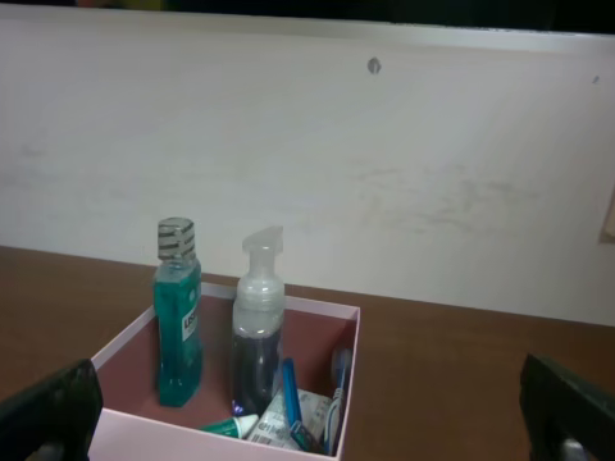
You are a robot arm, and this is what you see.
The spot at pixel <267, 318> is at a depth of 14 inches.
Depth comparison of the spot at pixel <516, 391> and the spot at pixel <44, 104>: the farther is the spot at pixel <44, 104>.
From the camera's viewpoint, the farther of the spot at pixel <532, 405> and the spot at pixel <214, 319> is the spot at pixel <214, 319>.
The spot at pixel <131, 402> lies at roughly 15 inches from the camera.
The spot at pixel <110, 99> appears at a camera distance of 24 inches.
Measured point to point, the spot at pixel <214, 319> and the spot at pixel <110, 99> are 15 inches apart.
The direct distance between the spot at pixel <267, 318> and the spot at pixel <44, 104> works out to 21 inches.
